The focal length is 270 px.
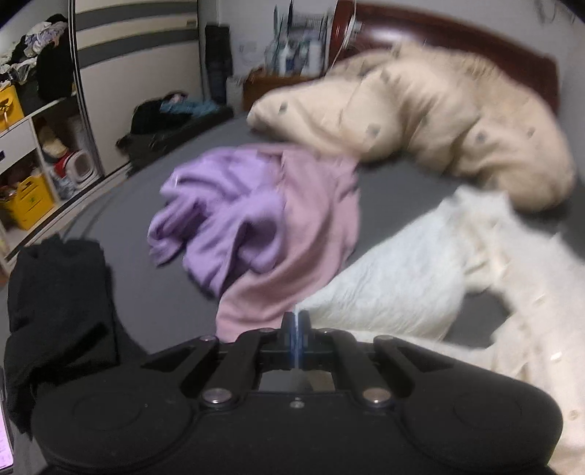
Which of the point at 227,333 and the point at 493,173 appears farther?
the point at 493,173

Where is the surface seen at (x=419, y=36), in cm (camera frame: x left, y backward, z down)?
(-73.3, -113.5, -130.4)

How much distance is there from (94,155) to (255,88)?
3.787 feet

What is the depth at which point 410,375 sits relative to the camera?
0.224ft

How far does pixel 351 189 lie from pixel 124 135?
169.3 centimetres

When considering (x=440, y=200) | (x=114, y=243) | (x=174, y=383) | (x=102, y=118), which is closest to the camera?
(x=174, y=383)

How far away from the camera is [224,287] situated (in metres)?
0.257

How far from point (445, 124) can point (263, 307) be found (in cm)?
48.6

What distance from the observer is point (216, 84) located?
183.9cm

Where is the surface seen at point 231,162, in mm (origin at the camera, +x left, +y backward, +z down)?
(96, -367, -128)

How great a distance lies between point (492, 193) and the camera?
17.33 inches

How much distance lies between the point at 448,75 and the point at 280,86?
1.265m

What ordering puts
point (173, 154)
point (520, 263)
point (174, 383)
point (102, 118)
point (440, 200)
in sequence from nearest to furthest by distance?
point (174, 383) < point (520, 263) < point (440, 200) < point (173, 154) < point (102, 118)

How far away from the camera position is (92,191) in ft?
4.520

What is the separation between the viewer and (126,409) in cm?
4.7

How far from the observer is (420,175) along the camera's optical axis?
503 millimetres

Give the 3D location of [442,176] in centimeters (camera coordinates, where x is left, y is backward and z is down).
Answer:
(-31.0, -51.0, -16.0)

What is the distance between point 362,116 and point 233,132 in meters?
0.347

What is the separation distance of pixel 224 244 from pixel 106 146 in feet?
5.593

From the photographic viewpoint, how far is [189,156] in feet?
1.772

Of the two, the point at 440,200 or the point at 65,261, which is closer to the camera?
the point at 65,261

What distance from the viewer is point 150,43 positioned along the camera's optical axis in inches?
47.57

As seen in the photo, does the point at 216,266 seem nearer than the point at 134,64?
Yes
